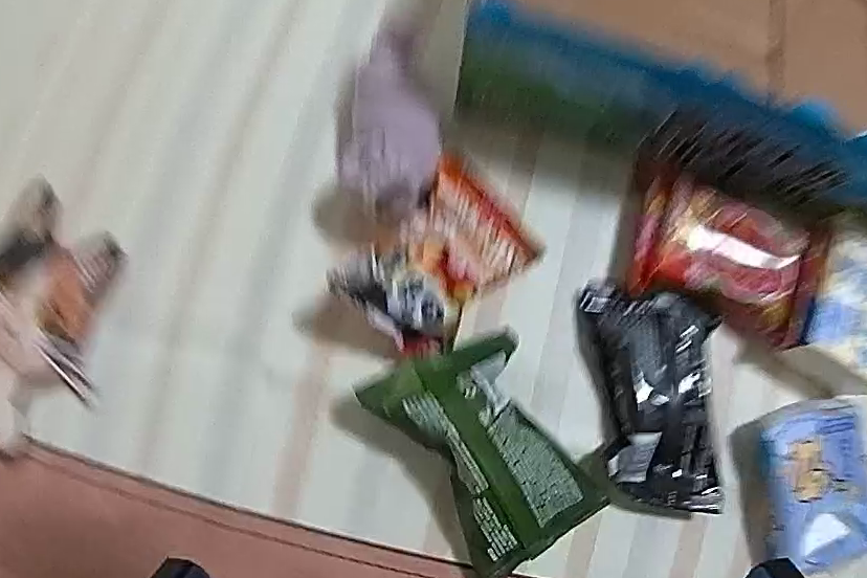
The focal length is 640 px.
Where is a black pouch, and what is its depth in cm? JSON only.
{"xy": [653, 397], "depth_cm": 30.7}
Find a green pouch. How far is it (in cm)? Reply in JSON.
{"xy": [492, 450], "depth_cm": 29.3}
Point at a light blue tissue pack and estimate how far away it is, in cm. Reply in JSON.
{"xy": [821, 482], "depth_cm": 31.4}
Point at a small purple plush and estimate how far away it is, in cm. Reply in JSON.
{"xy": [387, 135], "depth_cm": 30.7}
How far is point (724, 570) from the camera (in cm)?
30.8
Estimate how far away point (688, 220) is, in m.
0.317
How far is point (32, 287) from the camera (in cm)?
27.9
